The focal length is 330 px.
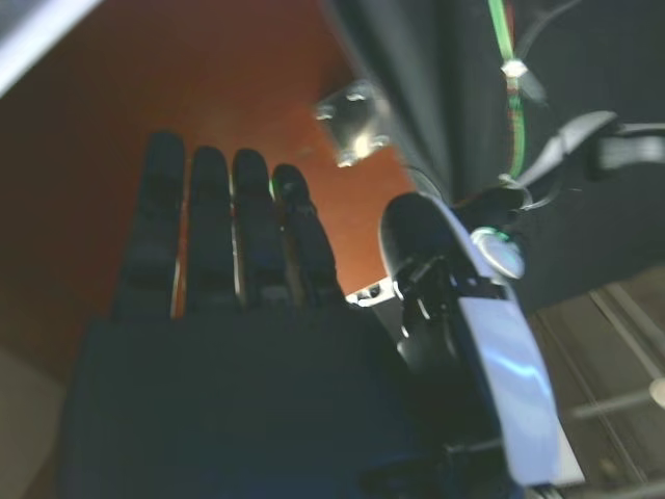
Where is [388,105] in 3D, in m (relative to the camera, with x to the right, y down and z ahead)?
(0.117, -0.357, 0.721)

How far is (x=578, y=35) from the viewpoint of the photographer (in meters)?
0.681

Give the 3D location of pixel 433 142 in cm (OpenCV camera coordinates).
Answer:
(23.3, -29.5, 77.4)

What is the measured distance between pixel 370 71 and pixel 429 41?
0.438ft

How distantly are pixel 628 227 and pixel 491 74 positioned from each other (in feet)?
2.074

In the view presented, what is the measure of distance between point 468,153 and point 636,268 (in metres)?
0.724

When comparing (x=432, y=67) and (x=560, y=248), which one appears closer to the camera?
(x=432, y=67)

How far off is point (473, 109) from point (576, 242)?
52.8 cm

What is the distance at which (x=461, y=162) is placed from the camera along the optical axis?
0.806 metres

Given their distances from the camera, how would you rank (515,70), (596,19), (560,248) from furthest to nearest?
(560,248) > (596,19) > (515,70)

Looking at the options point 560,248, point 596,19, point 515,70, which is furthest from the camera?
point 560,248

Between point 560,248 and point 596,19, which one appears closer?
point 596,19

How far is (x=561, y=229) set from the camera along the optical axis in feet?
3.023

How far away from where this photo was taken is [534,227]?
0.915 metres

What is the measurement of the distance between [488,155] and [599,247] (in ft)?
1.615

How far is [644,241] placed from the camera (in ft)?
3.115

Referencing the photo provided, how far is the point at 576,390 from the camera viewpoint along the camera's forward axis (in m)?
1.634

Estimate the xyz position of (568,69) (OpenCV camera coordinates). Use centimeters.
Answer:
(53.0, -45.1, 71.4)

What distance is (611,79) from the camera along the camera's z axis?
730 mm

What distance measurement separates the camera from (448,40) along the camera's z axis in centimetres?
66.1

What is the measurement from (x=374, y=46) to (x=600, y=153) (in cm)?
45.9

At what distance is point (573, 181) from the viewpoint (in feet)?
1.613
